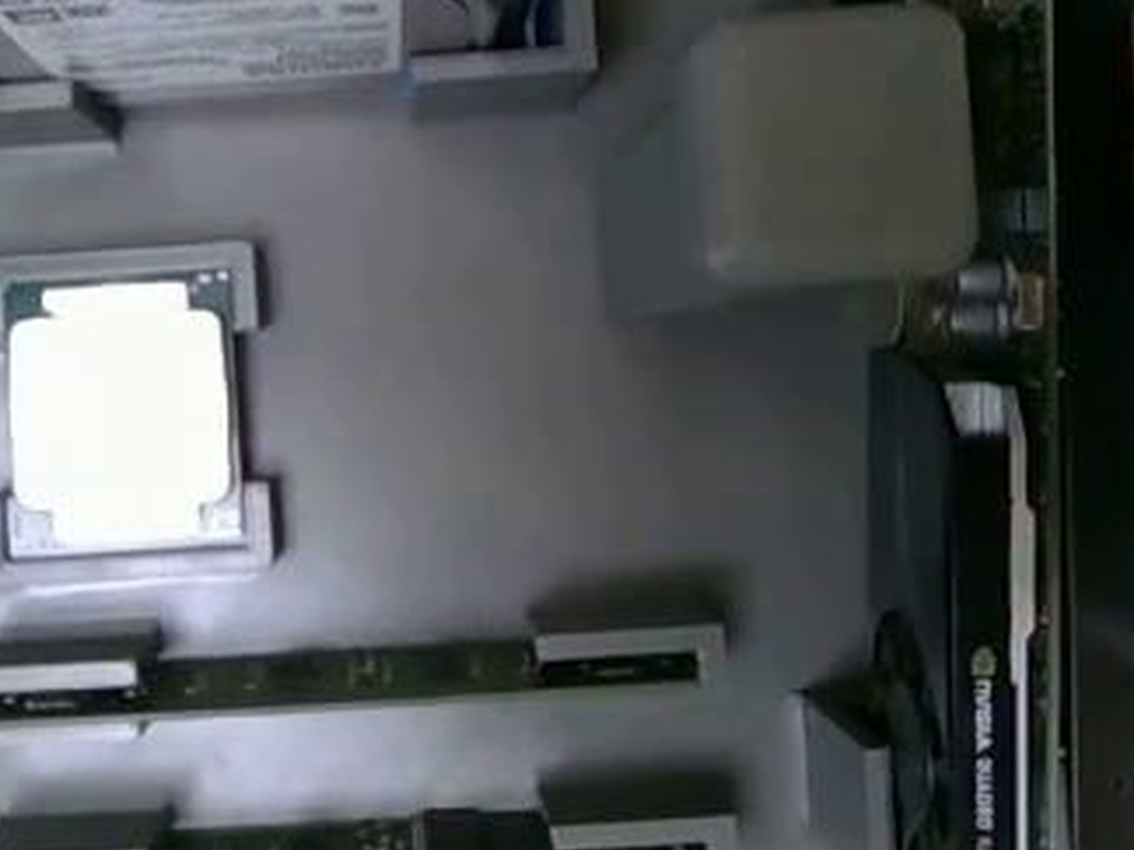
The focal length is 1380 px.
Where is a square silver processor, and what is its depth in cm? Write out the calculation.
Pixel: (113, 341)
Opposite edges: (7, 423), (237, 408)
Apparent size = √((237 − 7)² + (423 − 408)²) = 230 px
Actual size ≈ 4.5 cm
Depth = focal length × actual size ÷ apparent size = 1380 × 4.5 ÷ 230 = 27.0 cm
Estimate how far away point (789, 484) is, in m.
0.28
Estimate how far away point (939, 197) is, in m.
0.14
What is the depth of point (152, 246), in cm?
28.2
